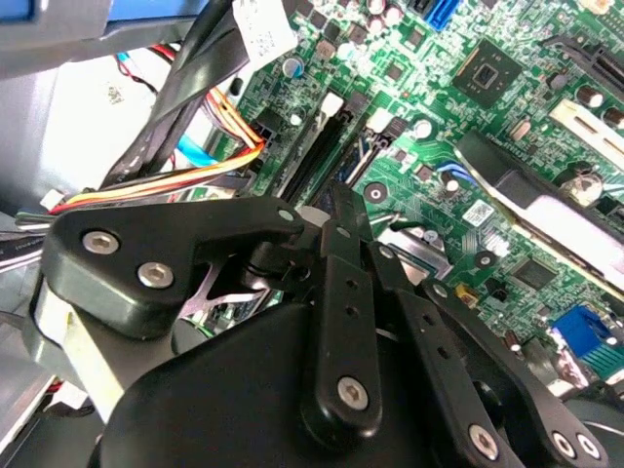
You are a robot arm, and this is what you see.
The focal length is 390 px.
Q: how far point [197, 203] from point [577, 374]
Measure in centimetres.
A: Roughly 24 centimeters.
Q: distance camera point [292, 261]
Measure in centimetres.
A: Its depth is about 12 centimeters.
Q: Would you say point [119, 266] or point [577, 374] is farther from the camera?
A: The farther one is point [577, 374].
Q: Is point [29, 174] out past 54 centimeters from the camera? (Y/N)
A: N.
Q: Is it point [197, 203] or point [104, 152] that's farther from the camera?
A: That would be point [104, 152].
